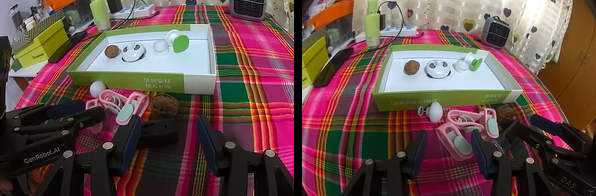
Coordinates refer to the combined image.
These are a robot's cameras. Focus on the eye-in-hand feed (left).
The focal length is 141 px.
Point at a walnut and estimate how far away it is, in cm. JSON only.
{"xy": [164, 106], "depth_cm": 14.6}
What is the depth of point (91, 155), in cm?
6.8
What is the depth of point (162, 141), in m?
0.13
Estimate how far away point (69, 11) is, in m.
0.47
